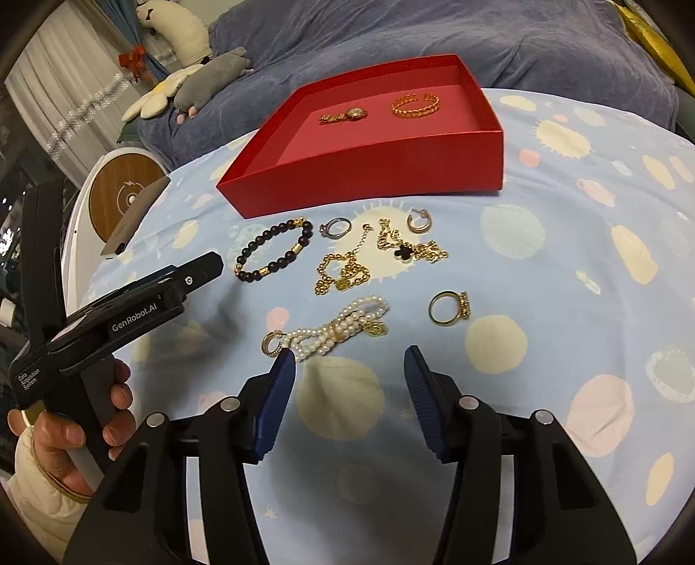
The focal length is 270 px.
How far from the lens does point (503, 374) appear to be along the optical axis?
4.44 inches

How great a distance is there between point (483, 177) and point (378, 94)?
257mm

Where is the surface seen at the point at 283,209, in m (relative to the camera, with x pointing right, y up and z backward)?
(-0.058, 0.066, -0.232)

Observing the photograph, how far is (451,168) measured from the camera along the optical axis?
158 mm

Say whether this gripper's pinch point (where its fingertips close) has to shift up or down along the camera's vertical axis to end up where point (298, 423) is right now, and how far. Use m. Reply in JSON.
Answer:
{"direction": "down", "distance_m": 0.043}

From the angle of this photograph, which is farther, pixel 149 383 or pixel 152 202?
pixel 152 202

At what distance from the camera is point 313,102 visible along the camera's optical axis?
34.1 cm

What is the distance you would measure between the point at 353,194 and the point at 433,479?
0.196m

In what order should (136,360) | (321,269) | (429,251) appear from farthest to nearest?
(136,360) > (321,269) > (429,251)

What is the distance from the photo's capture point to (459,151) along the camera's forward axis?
144 millimetres

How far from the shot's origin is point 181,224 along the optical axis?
12.36 inches

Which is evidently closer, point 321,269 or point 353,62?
point 321,269

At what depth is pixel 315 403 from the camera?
0.138 m

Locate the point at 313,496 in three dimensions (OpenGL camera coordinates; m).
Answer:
(-0.018, -0.114, -0.109)

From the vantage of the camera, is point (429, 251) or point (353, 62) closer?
point (429, 251)

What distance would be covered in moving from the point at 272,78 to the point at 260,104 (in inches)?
4.22

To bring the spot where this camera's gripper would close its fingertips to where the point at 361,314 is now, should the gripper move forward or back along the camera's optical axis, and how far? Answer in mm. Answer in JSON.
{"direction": "forward", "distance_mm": 24}

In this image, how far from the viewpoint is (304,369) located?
0.496 feet

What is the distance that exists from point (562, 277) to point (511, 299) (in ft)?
0.130

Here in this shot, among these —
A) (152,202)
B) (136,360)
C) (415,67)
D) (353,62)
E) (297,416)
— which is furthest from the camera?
(353,62)

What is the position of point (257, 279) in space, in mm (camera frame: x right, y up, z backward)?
(-71, 2, -203)

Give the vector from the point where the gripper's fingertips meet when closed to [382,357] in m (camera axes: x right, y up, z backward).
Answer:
(0.018, -0.004, -0.011)

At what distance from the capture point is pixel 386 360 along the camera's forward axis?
0.455 ft

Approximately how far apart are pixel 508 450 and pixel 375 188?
18.1 centimetres

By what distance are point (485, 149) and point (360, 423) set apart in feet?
0.576

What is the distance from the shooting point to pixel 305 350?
0.500ft

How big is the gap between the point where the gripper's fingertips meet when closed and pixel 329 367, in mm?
24
